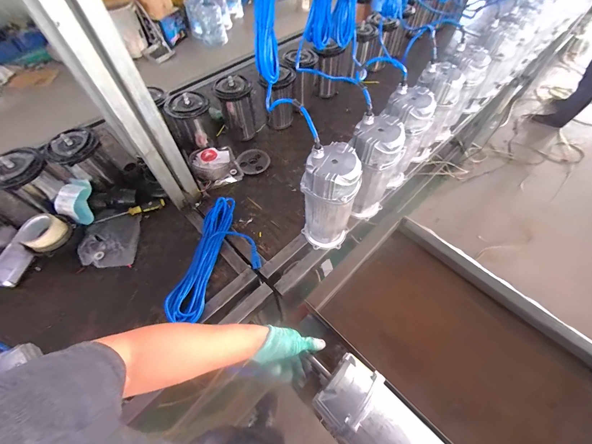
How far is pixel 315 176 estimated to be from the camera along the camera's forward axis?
55.9cm

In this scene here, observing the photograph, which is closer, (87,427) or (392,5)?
(87,427)

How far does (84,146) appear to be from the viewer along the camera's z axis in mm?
749

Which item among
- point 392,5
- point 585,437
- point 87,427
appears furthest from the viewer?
point 392,5

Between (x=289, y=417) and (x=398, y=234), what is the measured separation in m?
0.952

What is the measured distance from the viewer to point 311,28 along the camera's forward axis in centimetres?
82.2

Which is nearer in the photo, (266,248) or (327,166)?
(327,166)

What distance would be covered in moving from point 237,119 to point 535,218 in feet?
7.274

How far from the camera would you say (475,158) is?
2.120 metres

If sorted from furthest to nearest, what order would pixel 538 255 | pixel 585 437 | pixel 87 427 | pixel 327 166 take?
1. pixel 538 255
2. pixel 585 437
3. pixel 327 166
4. pixel 87 427

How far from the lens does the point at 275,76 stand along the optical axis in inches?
28.70

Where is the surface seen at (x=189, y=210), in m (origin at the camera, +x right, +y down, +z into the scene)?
(-0.353, -0.037, 0.867)

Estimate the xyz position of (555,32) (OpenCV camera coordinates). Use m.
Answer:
(1.600, -1.169, 1.625)

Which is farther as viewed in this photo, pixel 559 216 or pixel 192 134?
pixel 559 216

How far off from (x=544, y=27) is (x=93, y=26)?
1.552 m

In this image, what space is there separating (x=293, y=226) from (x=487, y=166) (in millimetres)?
2074

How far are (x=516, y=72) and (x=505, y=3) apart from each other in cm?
41.0

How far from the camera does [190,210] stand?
868mm

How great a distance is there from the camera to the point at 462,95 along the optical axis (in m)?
0.897

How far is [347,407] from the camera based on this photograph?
1.553 feet

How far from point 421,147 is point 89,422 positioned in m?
1.050

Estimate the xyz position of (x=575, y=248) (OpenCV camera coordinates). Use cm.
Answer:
(191.3, 18.3, 180.2)

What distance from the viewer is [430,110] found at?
27.54 inches
